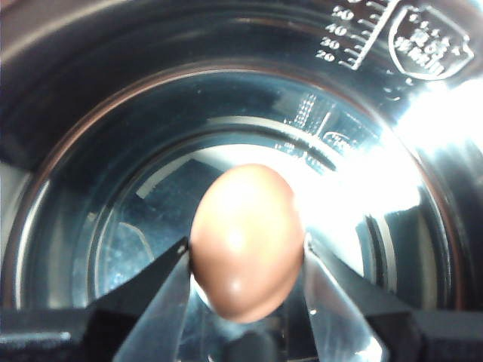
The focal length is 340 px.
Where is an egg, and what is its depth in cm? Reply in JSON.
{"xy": [247, 235], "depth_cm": 10.7}
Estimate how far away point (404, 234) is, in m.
0.160
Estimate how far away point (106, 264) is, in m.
0.170
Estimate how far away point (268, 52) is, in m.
0.146
